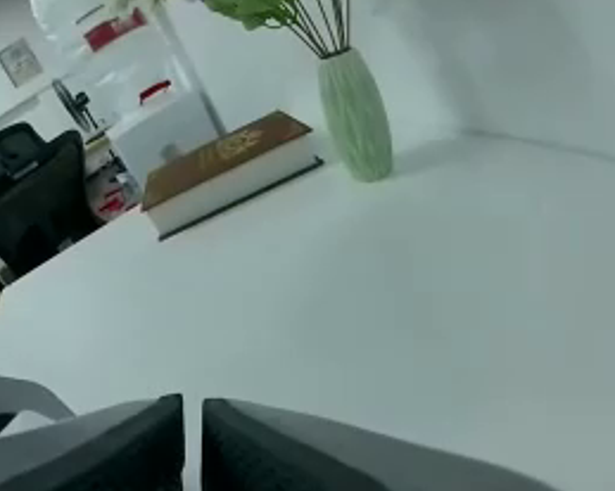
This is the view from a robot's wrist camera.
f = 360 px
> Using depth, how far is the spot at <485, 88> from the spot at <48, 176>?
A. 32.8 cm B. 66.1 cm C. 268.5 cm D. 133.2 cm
D.
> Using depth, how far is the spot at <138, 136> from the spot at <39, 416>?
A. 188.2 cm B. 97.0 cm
B.
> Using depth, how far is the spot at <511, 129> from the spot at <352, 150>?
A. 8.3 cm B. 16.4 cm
B.
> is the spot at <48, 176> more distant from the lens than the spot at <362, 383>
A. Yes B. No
A.
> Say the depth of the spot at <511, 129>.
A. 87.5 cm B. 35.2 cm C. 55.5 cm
B.
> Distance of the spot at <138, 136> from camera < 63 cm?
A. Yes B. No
B.
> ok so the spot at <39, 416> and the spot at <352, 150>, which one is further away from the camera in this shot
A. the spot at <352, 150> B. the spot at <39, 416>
A.
